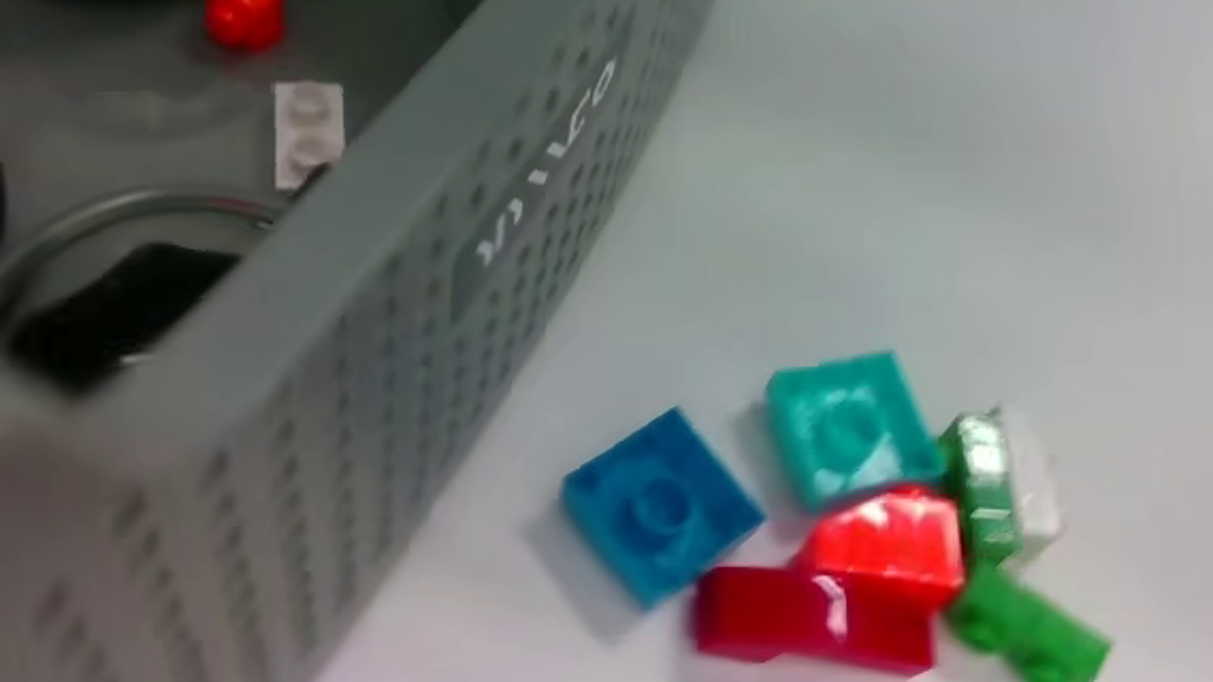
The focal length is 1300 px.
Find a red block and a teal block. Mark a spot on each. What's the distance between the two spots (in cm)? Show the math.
Red block: at (755, 612), depth ≈ 26.4 cm
Teal block: at (849, 431), depth ≈ 29.5 cm
Offset in the image plane ≈ 3.9 cm
Depth offset = 29.5 − 26.4 = 3.1 cm
Distance = √(offset in the image plane² + depth offset²) = √(3.9² + 3.1²) = 5.0 cm
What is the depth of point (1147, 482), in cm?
31.4
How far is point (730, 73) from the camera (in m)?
0.363
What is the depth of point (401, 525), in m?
0.240
